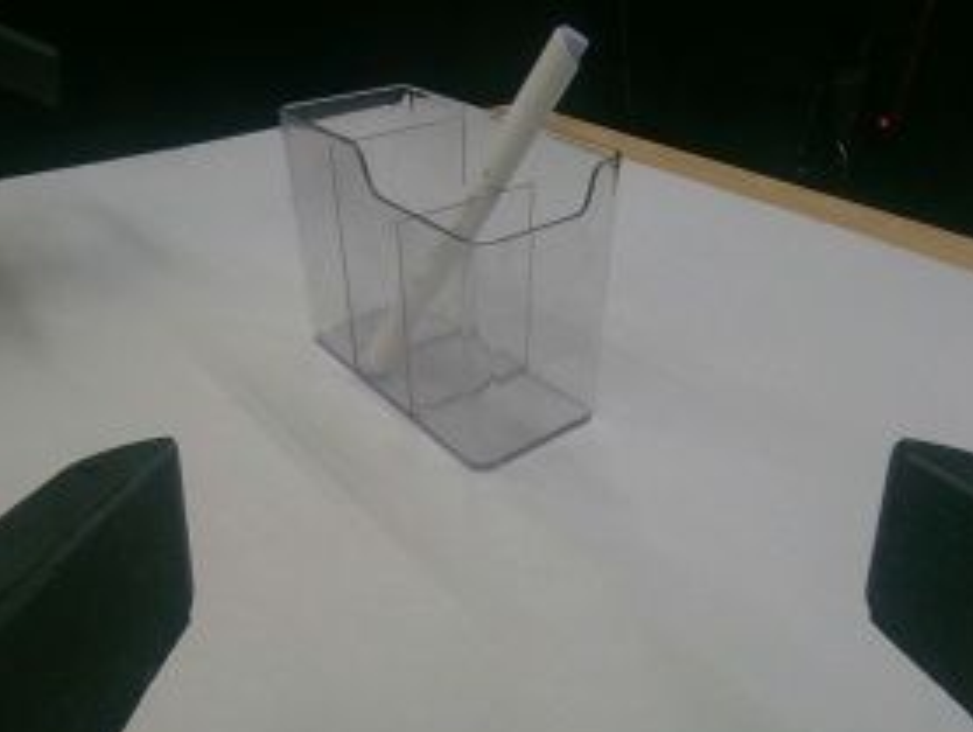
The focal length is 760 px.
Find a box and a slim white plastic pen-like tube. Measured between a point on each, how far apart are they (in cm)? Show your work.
Box: pixel (456, 306), depth ≈ 23.6 cm
Slim white plastic pen-like tube: pixel (554, 71), depth ≈ 24.3 cm
Gap across the image ≈ 8.3 cm
Depth gap = 24.3 - 23.6 = 0.7 cm
Distance = √(gap across the image² + depth gap²) = √(8.3² + 0.7²) = 8.3 cm
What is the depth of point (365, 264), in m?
0.276
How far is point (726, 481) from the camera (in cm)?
26.6
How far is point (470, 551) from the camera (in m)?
0.241
